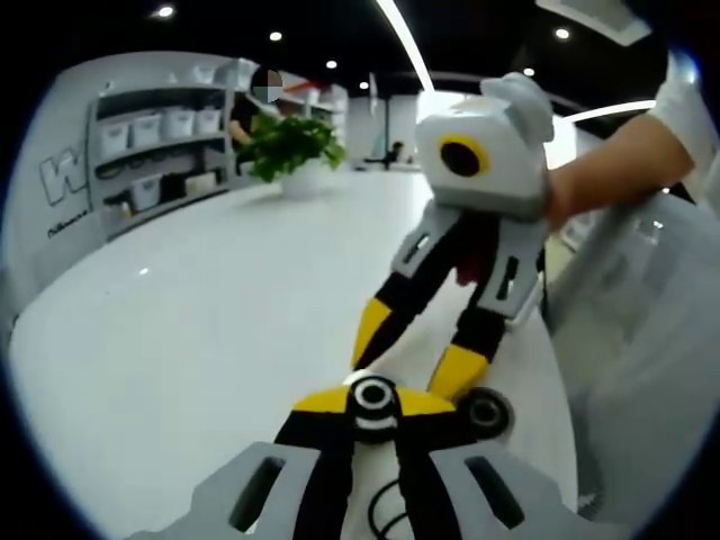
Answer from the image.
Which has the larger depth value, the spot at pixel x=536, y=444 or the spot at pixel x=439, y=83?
The spot at pixel x=439, y=83

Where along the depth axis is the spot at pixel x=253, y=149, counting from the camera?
60.3 cm

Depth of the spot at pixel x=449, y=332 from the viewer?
19.5 cm

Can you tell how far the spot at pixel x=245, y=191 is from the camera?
96.7 cm

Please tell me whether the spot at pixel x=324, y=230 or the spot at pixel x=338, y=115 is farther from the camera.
The spot at pixel x=338, y=115

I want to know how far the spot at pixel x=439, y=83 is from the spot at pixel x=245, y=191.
498.1 cm

